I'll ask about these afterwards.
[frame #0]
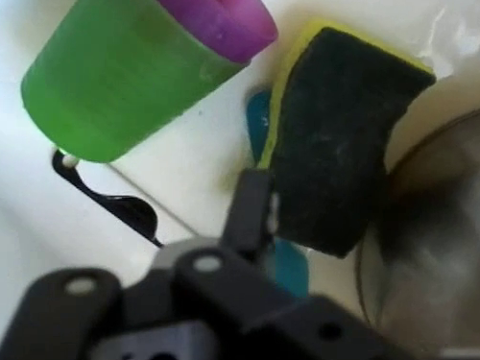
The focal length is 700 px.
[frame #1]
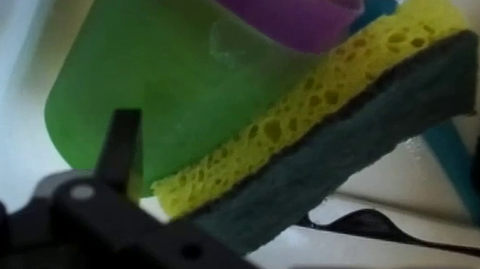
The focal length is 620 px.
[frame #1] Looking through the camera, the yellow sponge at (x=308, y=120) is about 7.6 inches away.
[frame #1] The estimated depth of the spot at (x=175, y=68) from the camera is 7.1 inches.
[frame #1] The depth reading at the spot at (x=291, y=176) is 8.0 inches.
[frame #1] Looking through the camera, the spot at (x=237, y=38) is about 6.8 inches away.
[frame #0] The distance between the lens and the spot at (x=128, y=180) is 15.0 inches.
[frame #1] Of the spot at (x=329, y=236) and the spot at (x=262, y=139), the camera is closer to the spot at (x=262, y=139).
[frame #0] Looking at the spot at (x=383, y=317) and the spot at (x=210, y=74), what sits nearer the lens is the spot at (x=210, y=74).
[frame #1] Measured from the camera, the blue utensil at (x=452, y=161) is 11.2 inches away.
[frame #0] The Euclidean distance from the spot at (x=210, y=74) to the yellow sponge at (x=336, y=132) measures 3.5 inches.
